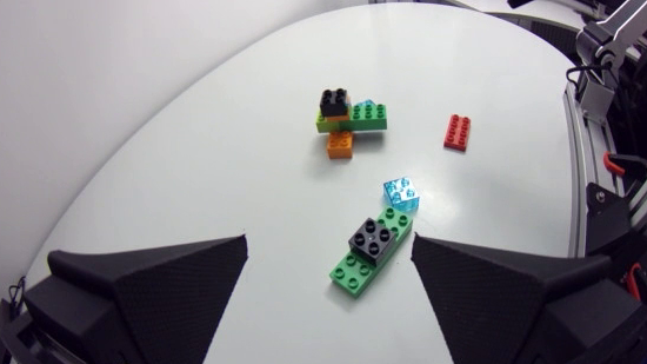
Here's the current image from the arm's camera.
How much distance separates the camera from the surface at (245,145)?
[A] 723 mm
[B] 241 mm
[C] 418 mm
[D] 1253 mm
[C]
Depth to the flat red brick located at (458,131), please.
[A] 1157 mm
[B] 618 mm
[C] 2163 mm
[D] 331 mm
[D]
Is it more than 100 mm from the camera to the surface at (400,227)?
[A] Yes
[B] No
[A]
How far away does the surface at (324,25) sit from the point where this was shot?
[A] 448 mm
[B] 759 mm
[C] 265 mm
[B]
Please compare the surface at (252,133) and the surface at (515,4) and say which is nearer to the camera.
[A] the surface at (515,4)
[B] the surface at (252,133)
[A]
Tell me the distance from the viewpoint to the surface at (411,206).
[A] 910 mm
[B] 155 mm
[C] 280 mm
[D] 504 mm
[C]
